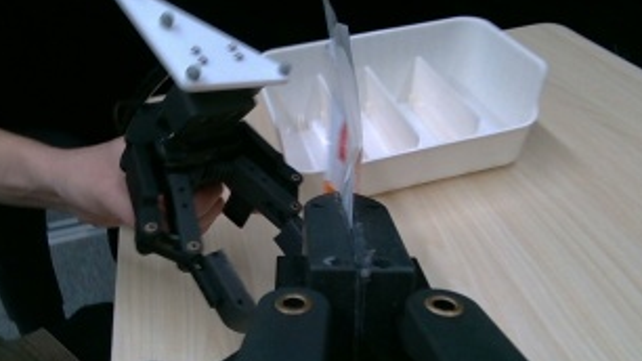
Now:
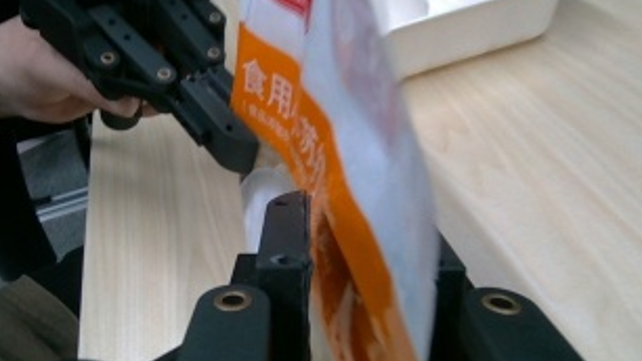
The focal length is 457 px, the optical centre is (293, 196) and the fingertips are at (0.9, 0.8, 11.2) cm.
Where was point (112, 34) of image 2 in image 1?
[176, 200]
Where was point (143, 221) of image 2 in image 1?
[166, 301]
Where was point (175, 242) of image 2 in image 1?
[193, 323]
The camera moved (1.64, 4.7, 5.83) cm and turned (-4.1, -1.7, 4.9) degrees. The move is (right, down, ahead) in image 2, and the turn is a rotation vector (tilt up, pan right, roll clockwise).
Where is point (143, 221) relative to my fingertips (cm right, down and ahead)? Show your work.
Match in image 1: (166, 301)
Lens distortion: small
Without the rotation = (166, 301) rotated by (4.1, 1.7, -4.9) degrees = (190, 276)
Parallax in y = 276 - 221 = 55 px
Pixels from centre = 276 - 196 = 80 px
Depth = (focal length * move down - pixels from centre * move ahead) / parallax = (457 * 4.7 - 80 * 5.83) / 55 = (2147.9 - 466.4) / 55 = 1681.5 / 55 = 30.6 cm
Right of the camera = (x - centre x) * depth / focal length = (143 - 293) * 30.6 / 457 = -10.0 cm
Down from the camera = (y - centre y) * depth / focal length = (221 - 196) * 30.6 / 457 = 1.7 cm
From the fingertips = (right, down, depth) - fingertips = (-10.0, 1.7, 30.6) - (0.9, 0.8, 11.2) = (-10.9, 0.9, 19.4) cm
Would the fingertips close on that exact spot? no
